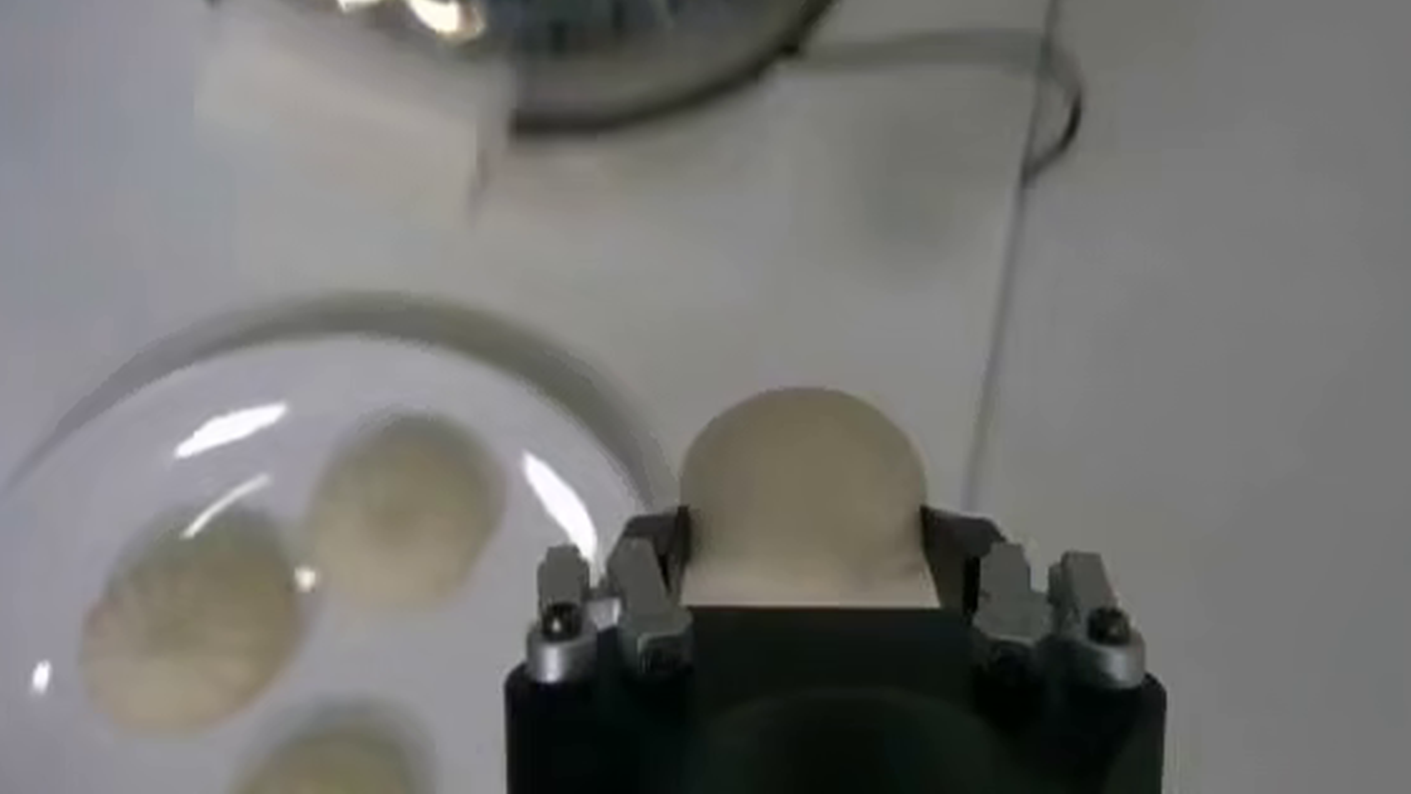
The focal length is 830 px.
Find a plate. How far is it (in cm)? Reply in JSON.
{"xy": [212, 432], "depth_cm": 42.3}
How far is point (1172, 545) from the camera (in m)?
0.615
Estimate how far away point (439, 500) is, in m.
0.455
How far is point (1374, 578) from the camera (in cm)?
64.1
